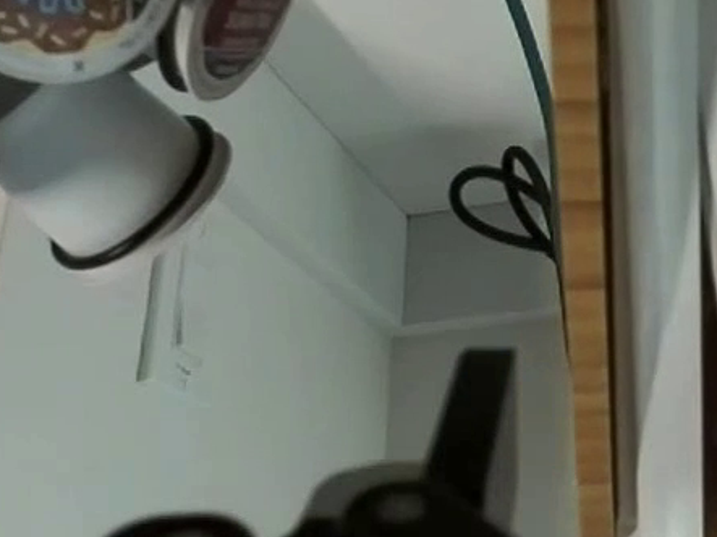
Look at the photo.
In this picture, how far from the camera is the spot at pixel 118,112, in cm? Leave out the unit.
29.2

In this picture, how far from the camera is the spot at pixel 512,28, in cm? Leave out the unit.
82.5

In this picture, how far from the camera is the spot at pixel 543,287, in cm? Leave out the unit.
95.6

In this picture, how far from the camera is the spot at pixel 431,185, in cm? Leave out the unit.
101.6

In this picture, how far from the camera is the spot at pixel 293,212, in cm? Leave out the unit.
88.4

